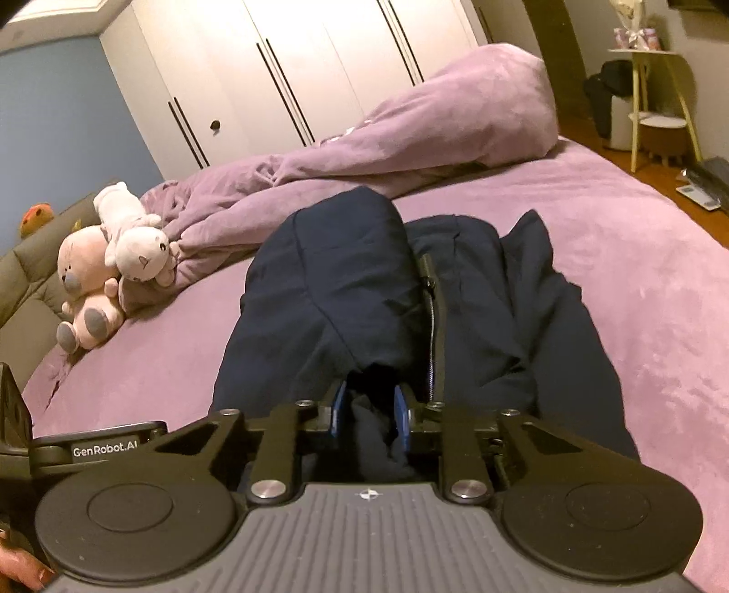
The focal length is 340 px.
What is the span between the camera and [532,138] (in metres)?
0.54

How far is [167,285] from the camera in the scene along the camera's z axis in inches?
33.12

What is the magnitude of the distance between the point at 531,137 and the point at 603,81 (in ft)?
5.88

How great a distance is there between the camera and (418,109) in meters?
0.59

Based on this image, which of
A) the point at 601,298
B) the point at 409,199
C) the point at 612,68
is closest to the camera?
the point at 601,298

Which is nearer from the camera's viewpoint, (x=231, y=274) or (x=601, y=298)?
(x=601, y=298)

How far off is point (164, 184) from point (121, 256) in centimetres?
66.1

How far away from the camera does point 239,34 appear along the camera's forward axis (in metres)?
1.54

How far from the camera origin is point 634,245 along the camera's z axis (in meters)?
0.29

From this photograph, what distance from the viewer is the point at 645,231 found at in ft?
0.98

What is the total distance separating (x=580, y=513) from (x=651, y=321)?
0.27 metres

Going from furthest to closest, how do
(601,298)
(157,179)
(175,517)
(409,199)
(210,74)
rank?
(157,179) → (210,74) → (409,199) → (601,298) → (175,517)

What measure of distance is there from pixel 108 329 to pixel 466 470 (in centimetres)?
116.2

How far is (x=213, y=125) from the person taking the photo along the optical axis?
6.439ft

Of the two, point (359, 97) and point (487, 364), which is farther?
point (359, 97)

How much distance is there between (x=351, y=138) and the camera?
2.247 feet

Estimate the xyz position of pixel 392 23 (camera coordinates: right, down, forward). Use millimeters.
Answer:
(152, -1695, 1493)

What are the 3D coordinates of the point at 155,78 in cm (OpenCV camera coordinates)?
(-155.0, -167.1, 168.7)

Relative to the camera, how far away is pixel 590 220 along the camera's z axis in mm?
360

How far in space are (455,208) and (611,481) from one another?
0.53 metres

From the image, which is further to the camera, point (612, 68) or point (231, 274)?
point (612, 68)

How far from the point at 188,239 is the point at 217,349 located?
47.1cm

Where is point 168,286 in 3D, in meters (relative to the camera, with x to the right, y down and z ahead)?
(-0.562, -0.061, 0.843)
